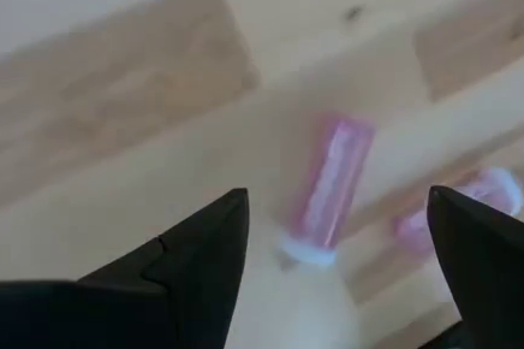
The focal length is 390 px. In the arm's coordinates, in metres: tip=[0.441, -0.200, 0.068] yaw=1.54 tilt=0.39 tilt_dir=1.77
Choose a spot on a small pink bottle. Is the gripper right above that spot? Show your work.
Small pink bottle: pixel (311, 240)
Spot straight below the gripper: (270, 145)
Gap right in the image: about 0.020 m
Gap up in the image: about -0.049 m
Image right, in the arm's axes = (cos(yaw), sin(yaw)) = (cos(1.54), sin(1.54)) = (0.031, 1.000)
Image up, in the arm's axes = (-sin(yaw), cos(yaw)) = (-1.000, 0.031)
Move = gap right * image right + gap up * image up = 0.020 * (0.031, 1.000) + (-0.049) * (-1.000, 0.031) = (0.050, 0.018) m
New position = tip + move = (0.441, -0.200) + (0.050, 0.018) = (0.491, -0.182) m
Distance to move = sqrt(0.050^2 + 0.018^2) = 0.053 m
Lined up (within 0.02 m)? 0.053 >= 0.02, so no
